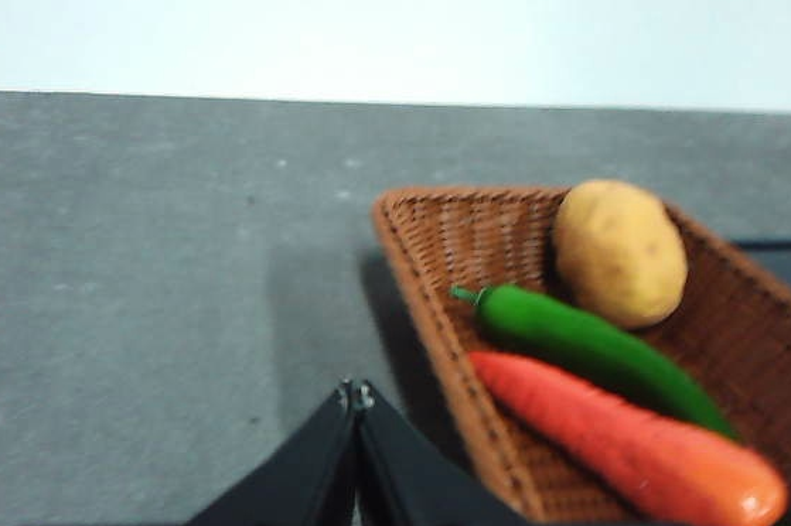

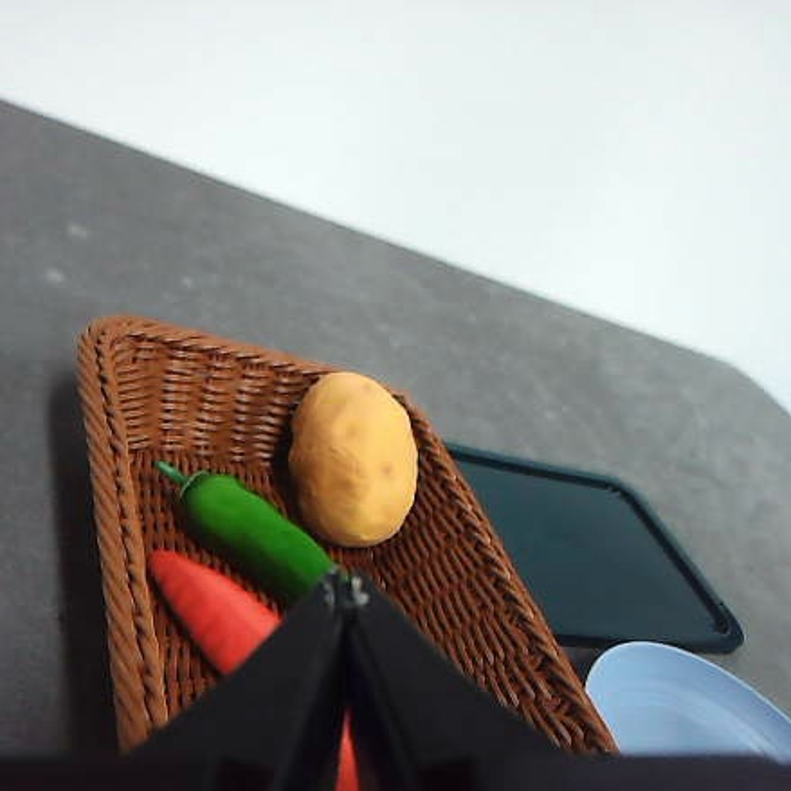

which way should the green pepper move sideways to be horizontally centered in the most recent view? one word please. right
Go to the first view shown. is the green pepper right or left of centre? right
